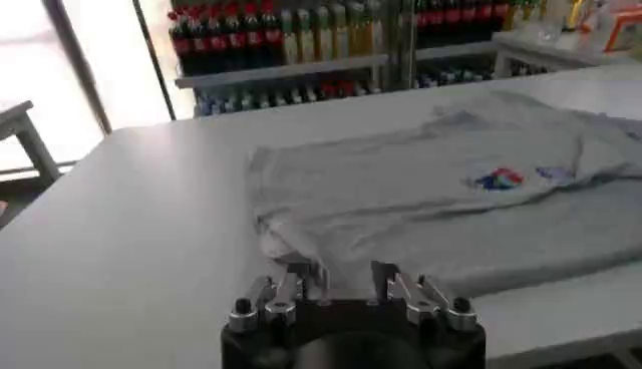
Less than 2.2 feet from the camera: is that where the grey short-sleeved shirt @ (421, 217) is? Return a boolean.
true
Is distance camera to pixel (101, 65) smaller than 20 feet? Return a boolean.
true
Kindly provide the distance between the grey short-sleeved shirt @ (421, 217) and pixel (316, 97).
around 4.1 feet
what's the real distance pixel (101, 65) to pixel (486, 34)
around 6.7 feet
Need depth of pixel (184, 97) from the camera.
around 6.5 feet
